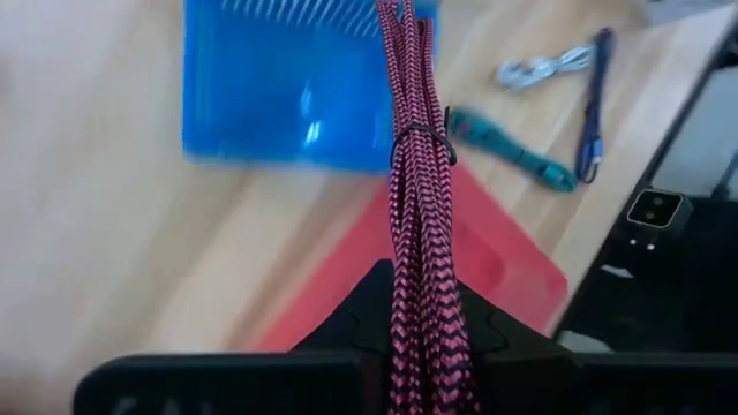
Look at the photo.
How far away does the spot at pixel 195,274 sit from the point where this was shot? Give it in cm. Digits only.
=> 27.5
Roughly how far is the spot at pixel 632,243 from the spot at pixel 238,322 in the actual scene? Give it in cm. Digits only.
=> 42.2
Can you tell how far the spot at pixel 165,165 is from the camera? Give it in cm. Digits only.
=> 25.6
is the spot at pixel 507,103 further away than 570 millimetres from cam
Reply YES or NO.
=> NO
